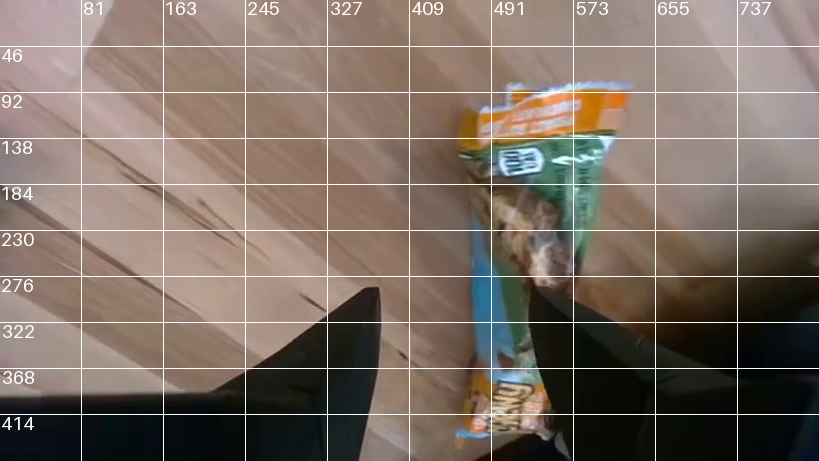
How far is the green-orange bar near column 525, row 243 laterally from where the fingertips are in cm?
1.9 cm to the right
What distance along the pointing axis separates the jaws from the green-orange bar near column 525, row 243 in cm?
0.9 cm
